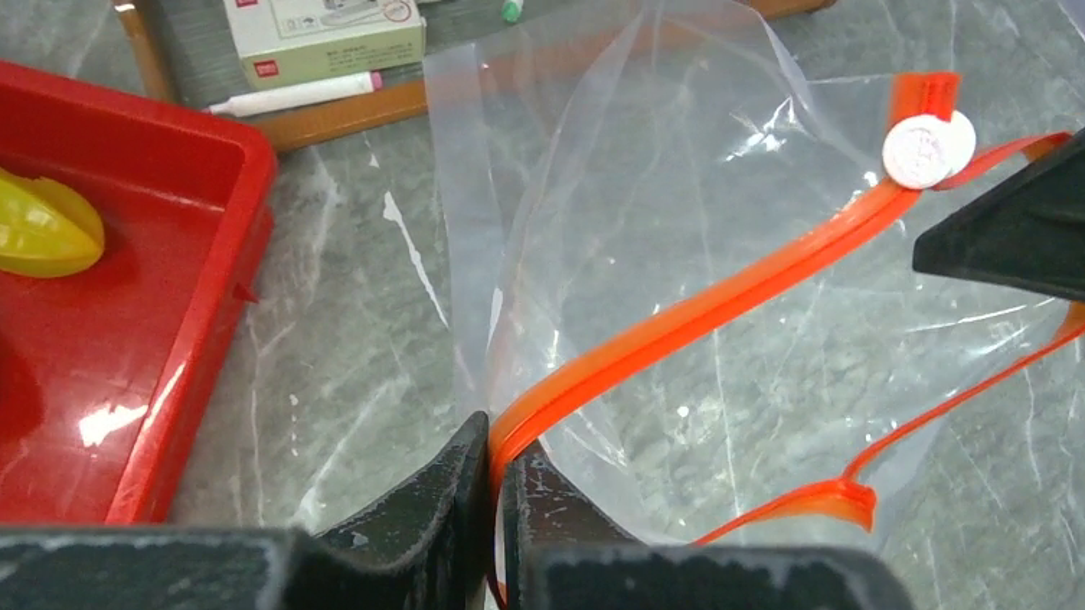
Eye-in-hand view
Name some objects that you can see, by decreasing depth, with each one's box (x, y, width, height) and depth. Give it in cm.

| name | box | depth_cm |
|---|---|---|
| brown wooden stick | [114, 0, 722, 151] | 38.6 |
| white marker pen | [206, 72, 177, 45] | 38.0 |
| small cardboard box | [223, 0, 202, 89] | 36.3 |

